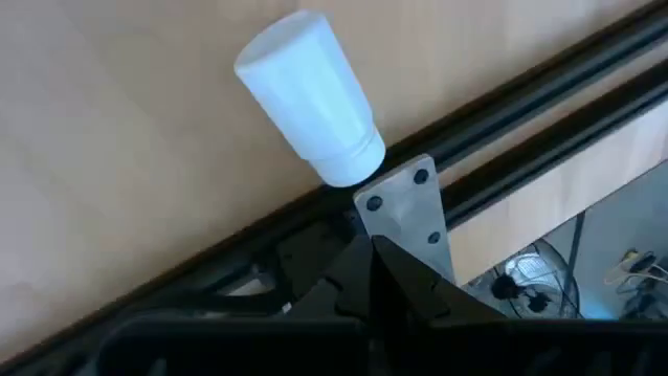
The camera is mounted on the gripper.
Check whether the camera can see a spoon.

Nope

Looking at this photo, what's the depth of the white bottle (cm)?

13.4

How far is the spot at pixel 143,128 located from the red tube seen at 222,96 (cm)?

No red tube in this image

